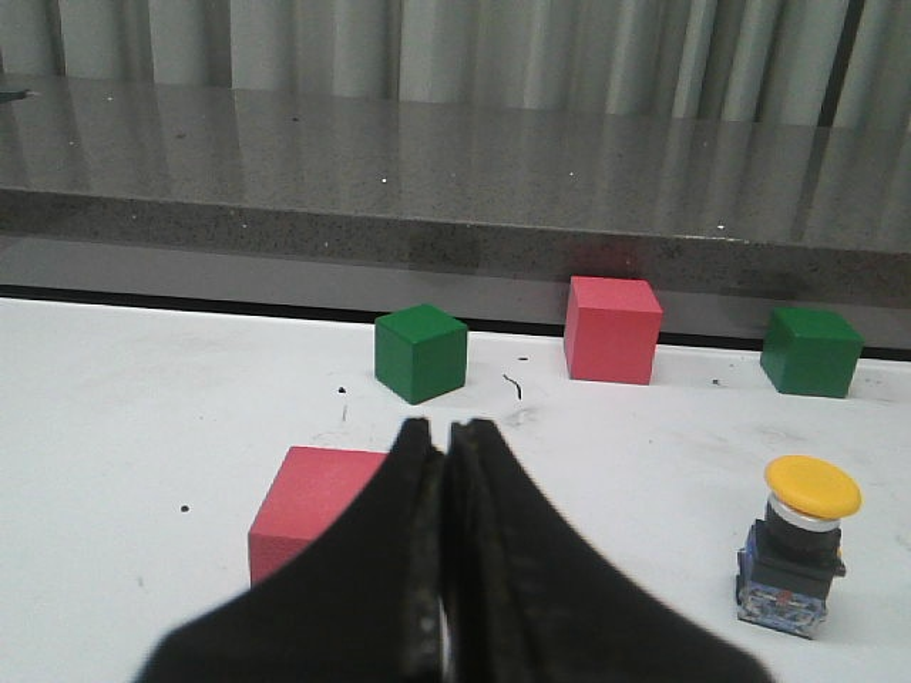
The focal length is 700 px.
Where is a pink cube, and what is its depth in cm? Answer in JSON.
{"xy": [612, 313], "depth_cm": 49.4}
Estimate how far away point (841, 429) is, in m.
0.476
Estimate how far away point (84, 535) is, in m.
0.350
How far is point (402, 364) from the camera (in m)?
0.471
